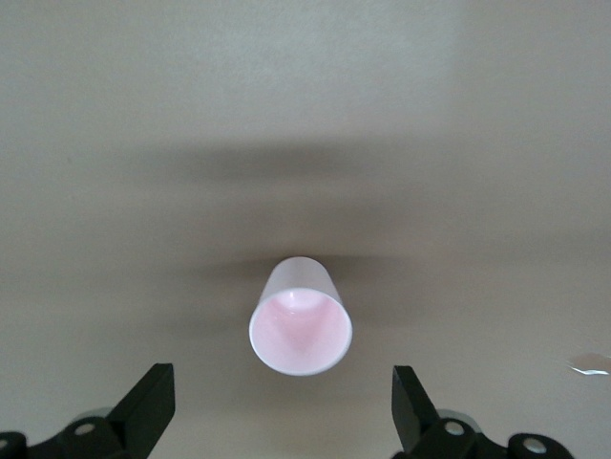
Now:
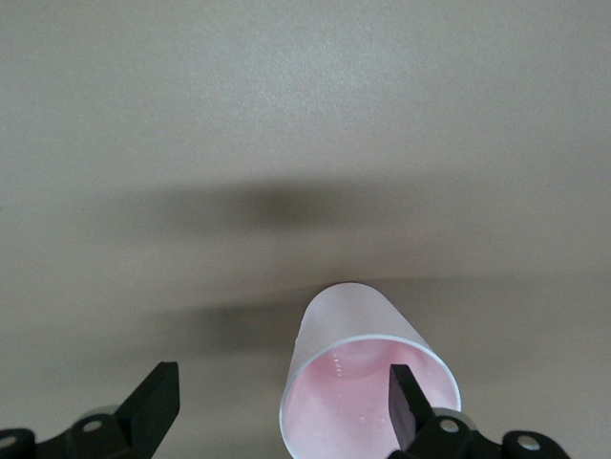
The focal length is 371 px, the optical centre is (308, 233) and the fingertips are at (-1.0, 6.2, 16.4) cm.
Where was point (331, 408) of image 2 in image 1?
[283, 333]
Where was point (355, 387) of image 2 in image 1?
[301, 323]
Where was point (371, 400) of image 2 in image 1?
[309, 331]
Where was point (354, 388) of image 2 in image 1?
[300, 323]
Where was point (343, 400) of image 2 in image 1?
[290, 329]
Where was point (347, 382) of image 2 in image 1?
[297, 319]
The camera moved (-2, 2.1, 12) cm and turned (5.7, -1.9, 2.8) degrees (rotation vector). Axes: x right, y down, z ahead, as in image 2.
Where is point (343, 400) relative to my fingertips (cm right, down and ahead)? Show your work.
Same point in image 1: (290, 329)
Lens distortion: small
With the camera's turn undone = (290, 329) rotated by (-5.7, 1.9, -2.8) degrees = (308, 370)
Parallax in x = 308 − 343 = -35 px
Pixels from centre = 308 − 308 = 0 px
Depth = (focal length × move right − pixels from centre × move ahead) / parallax = (371 × (-2) − 0 × 12) / (-35) = (-742 − 0) / (-35) = -742 / (-35) = 21.2 cm
Right of the camera = (x − centre x) × depth / focal length = (343 − 308) × 21.2 / 371 = 2.0 cm
Down from the camera = (y − centre y) × depth / focal length = (400 − 233) × 21.2 / 371 = 9.5 cm
From the fingertips = (right, down, depth) − fingertips = (2.0, 9.5, 21.2) − (-1.0, 6.2, 16.4) = (3.0, 3.3, 4.8) cm
Between the fingers? no
